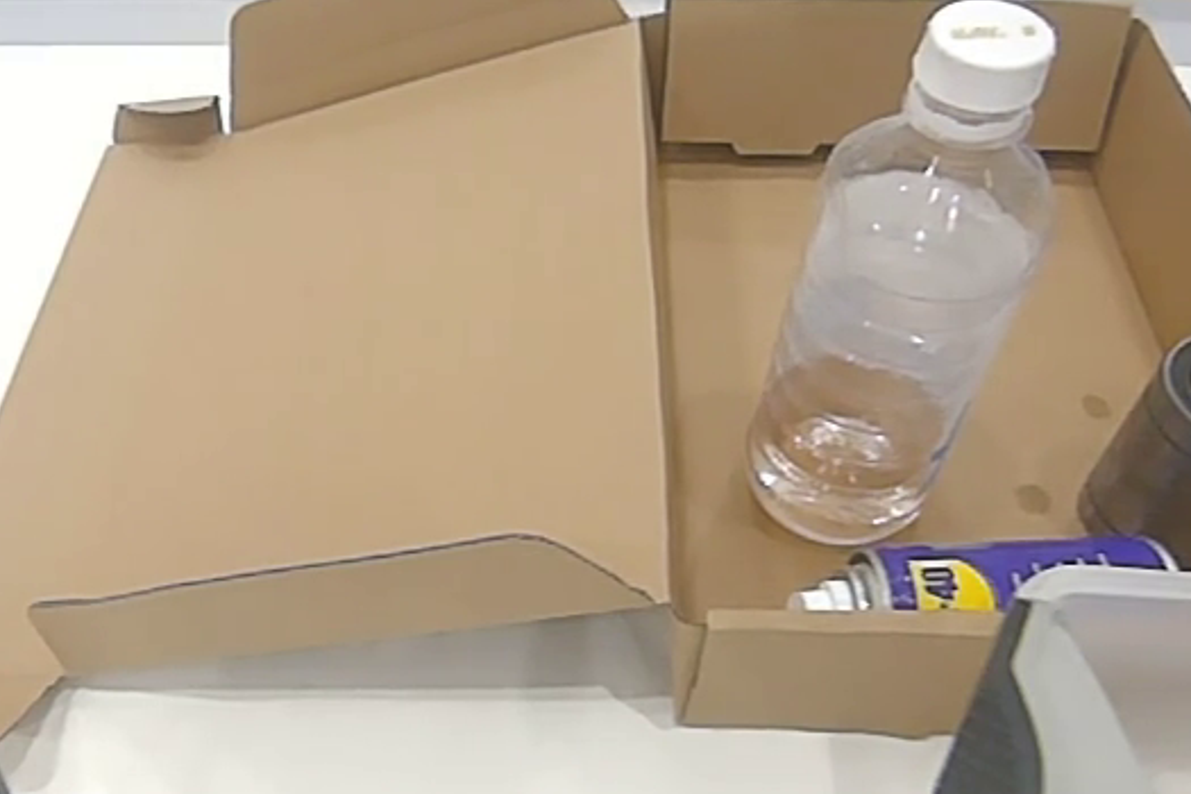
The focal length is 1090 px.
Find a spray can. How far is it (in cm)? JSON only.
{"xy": [899, 572], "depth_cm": 33.4}
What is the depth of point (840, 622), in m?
0.30
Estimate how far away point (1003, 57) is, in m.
0.25
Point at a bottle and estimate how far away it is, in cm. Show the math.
Position in the image: (919, 264)
Opposite edges: (810, 242), (1017, 302)
Apparent size = sqrt((1017 - 810)**2 + (302 - 242)**2) = 216 px
True size ~ 5.8 cm
Depth = focal length * true size / apparent size = 1090 * 5.8 / 216 = 29.3 cm
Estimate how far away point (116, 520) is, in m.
0.40
